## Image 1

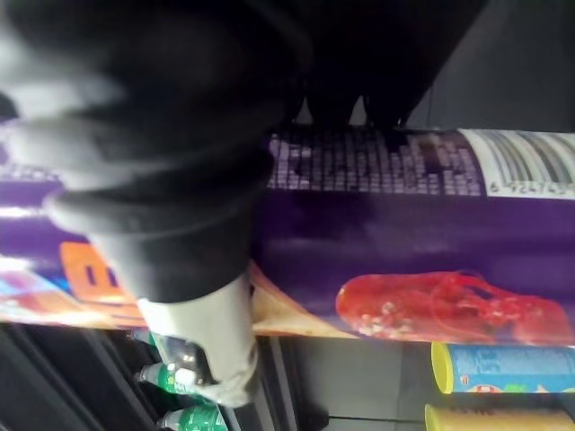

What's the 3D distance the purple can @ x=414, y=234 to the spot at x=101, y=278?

The distance of the purple can @ x=414, y=234 from the spot at x=101, y=278 is about 8.7cm.

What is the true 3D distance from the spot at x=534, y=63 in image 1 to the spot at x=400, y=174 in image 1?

Taking depth into account, the spot at x=534, y=63 in image 1 and the spot at x=400, y=174 in image 1 are 44.1cm apart.

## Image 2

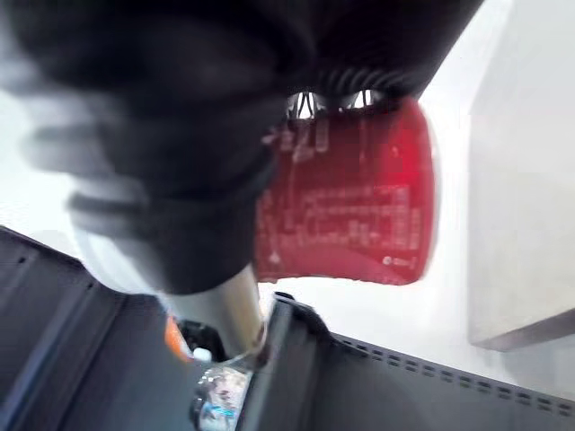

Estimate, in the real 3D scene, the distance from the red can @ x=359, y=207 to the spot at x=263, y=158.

The red can @ x=359, y=207 and the spot at x=263, y=158 are 3.5cm apart.

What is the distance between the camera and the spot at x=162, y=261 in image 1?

The camera's distance to the spot at x=162, y=261 in image 1 comes out to 5.5cm.

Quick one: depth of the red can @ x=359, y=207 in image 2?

The image puts the red can @ x=359, y=207 in image 2 at a depth of 8.2cm.

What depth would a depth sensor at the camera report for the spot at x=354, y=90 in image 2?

The camera is separated from the spot at x=354, y=90 in image 2 by 8.4cm.

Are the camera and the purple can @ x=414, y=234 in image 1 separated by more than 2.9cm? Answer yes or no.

yes

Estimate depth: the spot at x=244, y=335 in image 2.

The spot at x=244, y=335 in image 2 is at a depth of 8.3cm.

